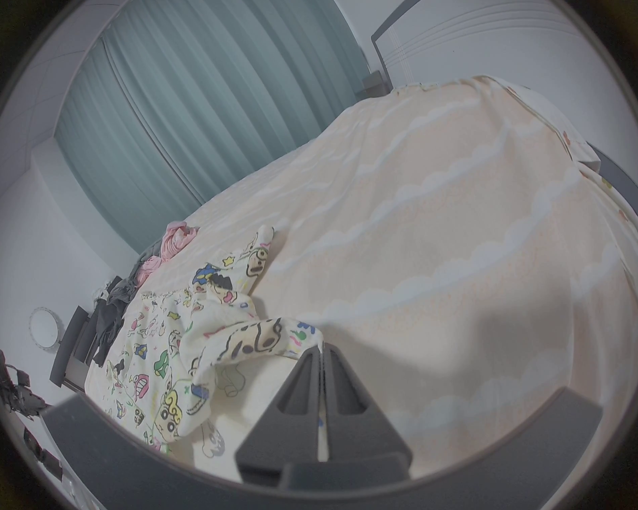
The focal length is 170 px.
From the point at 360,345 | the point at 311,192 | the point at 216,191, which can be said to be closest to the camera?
the point at 360,345

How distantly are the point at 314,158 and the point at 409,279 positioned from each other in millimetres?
425

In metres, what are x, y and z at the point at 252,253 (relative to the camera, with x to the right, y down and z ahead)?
(-0.079, -0.001, 0.200)

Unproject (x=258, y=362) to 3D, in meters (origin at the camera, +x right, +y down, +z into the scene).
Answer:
(-0.045, 0.081, 0.114)

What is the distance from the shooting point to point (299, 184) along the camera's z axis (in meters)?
0.37

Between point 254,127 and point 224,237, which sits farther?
point 254,127

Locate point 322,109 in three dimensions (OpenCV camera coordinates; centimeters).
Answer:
(3.1, -107.2, 106.6)

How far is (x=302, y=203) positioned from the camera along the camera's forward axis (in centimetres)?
27.6

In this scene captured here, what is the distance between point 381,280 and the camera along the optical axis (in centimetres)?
12.0

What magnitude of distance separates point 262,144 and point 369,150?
4.251 feet

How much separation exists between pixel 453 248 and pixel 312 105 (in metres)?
1.43

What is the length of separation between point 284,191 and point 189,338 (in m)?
0.35

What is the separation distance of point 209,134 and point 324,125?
901mm

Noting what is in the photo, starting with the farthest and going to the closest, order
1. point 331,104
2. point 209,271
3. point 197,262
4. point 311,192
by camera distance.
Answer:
point 331,104 → point 197,262 → point 311,192 → point 209,271

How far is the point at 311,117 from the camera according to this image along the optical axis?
3.507ft

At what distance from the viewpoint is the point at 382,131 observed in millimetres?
193

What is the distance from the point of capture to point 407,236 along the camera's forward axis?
0.12 meters

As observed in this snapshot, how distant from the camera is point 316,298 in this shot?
143mm

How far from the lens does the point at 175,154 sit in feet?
3.60

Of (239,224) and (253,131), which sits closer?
(239,224)

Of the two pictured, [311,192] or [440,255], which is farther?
[311,192]

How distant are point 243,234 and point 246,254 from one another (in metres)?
0.12

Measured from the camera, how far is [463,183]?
10.8 cm
